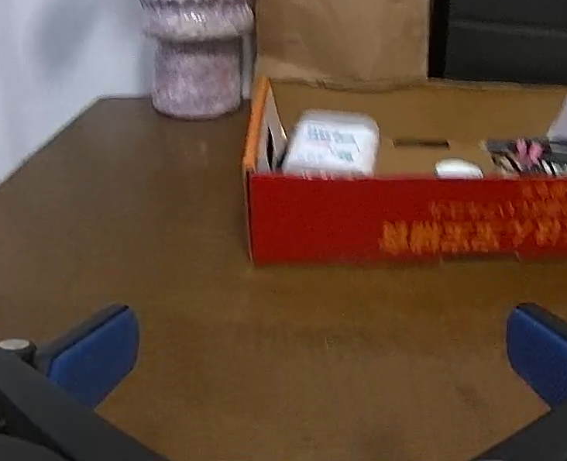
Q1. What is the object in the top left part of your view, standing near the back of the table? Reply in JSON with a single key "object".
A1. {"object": "pale pinkish, textured object with a narrow waist, possibly a vase or lamp base"}

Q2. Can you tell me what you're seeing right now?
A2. I see a brown tabletop with an open red cardboard box holding a few small items, a pale pinkish ribbed object behind it to the left, and my two blue-padded gripper fingers at the edges.

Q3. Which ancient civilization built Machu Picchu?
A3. Machu Picchu was built by the Inca in the 15th century.

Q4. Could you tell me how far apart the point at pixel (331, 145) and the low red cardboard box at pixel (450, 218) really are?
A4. Roughly 0.104 m.

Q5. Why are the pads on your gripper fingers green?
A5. They aren't green; the pads on my gripper fingers are blue.

